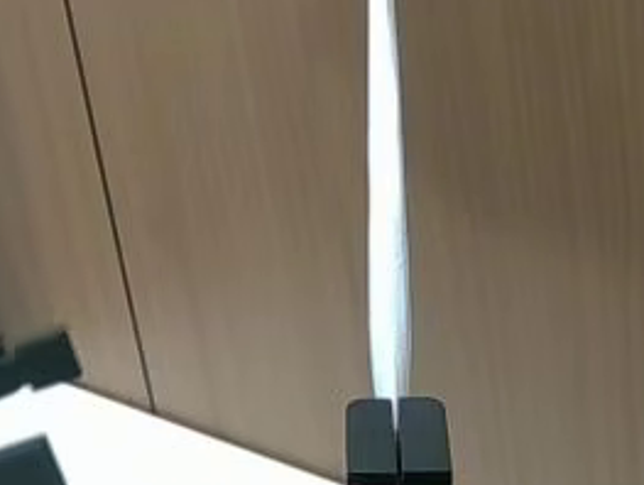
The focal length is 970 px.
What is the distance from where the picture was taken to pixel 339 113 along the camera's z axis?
0.483m

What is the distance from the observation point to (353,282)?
0.519 m

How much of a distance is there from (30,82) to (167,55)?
18.1 centimetres

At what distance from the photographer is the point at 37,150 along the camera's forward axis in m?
0.733

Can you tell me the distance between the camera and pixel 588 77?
0.372 metres

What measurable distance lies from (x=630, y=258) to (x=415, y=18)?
140 millimetres

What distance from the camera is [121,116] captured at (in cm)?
63.3

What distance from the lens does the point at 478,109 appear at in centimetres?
41.8

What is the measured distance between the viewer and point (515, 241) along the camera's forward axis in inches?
16.82

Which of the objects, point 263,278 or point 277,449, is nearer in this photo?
point 263,278

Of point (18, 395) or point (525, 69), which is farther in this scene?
point (18, 395)

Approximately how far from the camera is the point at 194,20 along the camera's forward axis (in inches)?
21.43

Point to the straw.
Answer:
(390, 177)

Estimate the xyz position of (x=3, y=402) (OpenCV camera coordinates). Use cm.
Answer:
(-26.7, 13.4, 81.1)

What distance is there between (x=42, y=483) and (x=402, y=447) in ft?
0.488

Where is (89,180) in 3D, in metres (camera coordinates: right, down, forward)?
(-0.167, -0.045, 0.692)

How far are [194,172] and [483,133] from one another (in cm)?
23.0

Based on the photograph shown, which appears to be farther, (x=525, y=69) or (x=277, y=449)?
(x=277, y=449)
